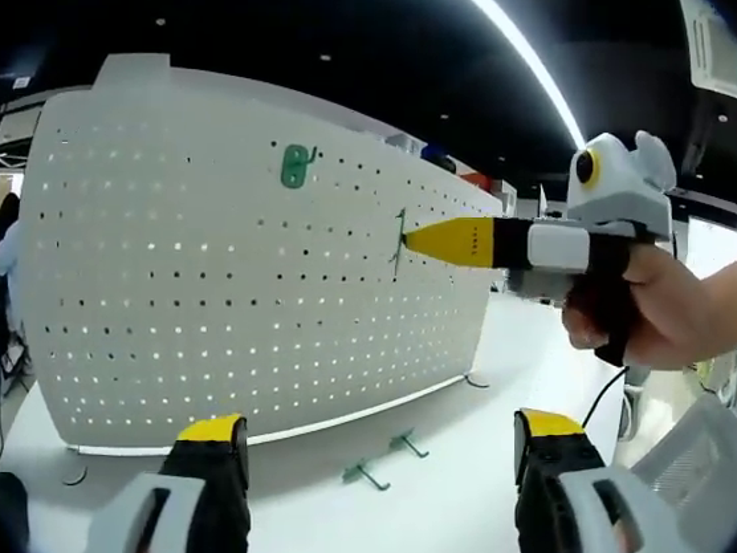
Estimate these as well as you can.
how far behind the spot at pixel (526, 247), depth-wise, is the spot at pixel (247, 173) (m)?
0.110 meters.
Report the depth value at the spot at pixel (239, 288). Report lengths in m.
0.247 meters.
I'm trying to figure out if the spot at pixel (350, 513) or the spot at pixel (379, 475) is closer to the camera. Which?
The spot at pixel (350, 513).
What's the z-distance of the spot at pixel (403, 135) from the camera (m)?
2.587 meters.
